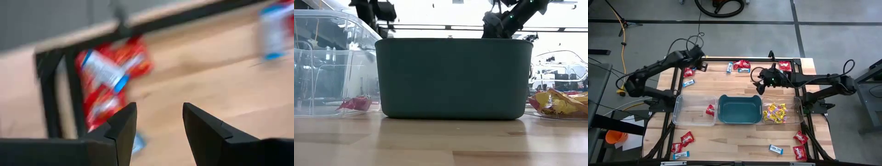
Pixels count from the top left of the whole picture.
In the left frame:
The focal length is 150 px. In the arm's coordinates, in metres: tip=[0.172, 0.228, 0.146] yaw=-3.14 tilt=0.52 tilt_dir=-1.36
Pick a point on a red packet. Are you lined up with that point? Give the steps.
Red packet: at (105, 102)
Going straight down, the gripper lands at: (164, 108)
Gap right in the picture ≈ -0.104 m
Gap up in the picture ≈ 0.011 m
Picture right, in the arm's axes = (cos(yaw), sin(yaw)) = (cos(-3.14), sin(-3.14)) = (-1.000, -0.002)
Picture up, in the arm's axes = (-sin(yaw), cos(yaw)) = (0.002, -1.000)
Move = gap right * picture right + gap up * picture up = -0.104 * (-1.000, -0.002) + 0.011 * (0.002, -1.000) = (0.104, -0.011) m
Target = tip + move = (0.172, 0.228) + (0.104, -0.011) = (0.276, 0.217) m
Distance to move = sqrt(0.104^2 + (-0.011)^2) = 0.105 m
Lined up (within 0.02 m)? 0.105 >= 0.02, so no
